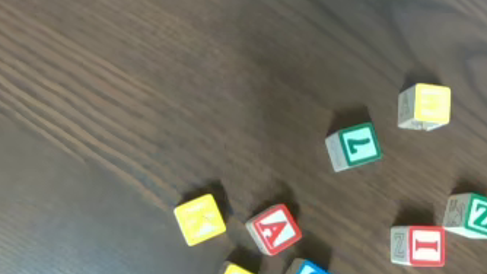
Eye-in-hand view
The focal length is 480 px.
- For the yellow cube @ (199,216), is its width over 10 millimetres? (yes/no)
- Yes
